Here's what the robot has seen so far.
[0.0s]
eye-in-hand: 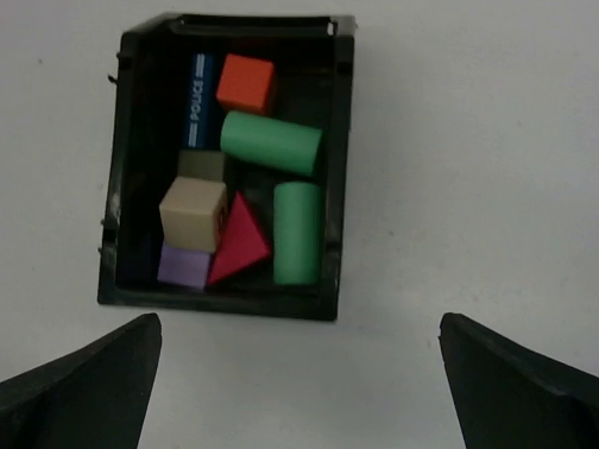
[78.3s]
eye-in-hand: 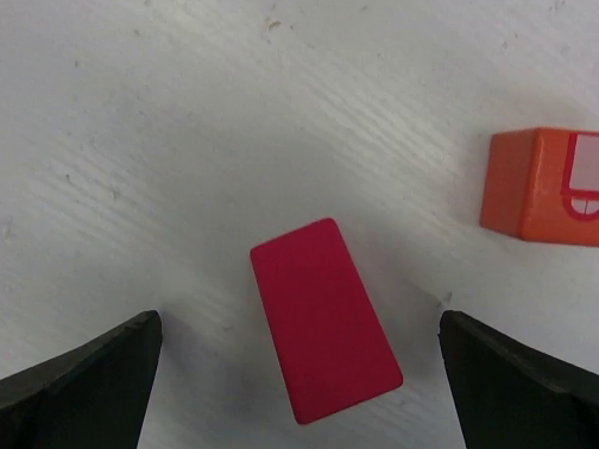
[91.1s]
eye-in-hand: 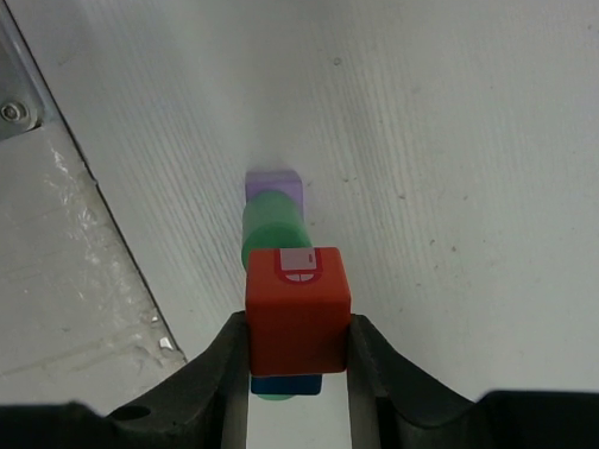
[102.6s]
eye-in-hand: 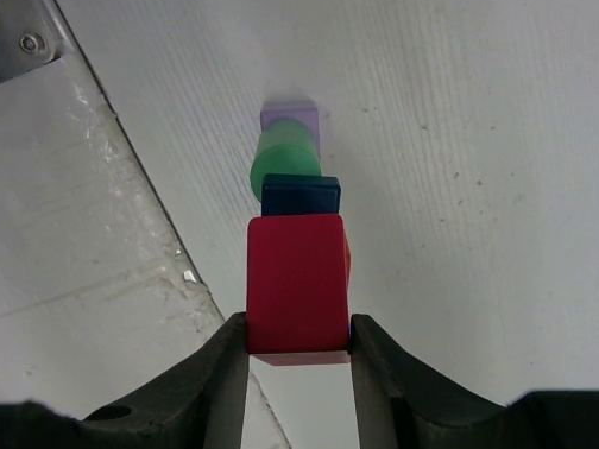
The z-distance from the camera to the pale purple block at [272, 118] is twenty-four centimetres.
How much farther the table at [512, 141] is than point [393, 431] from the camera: twenty centimetres.
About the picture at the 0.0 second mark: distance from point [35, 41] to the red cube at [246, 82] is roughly fifteen centimetres
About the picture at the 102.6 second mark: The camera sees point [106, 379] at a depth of thirty-three centimetres.
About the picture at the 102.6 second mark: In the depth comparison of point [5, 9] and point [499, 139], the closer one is point [5, 9].
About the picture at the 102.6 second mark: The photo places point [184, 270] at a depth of thirty centimetres.
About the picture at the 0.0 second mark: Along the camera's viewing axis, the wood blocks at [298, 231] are twenty-seven centimetres out.
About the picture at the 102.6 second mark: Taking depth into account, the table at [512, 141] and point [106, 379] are thirty-one centimetres apart.
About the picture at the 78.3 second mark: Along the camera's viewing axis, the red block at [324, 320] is thirteen centimetres out.
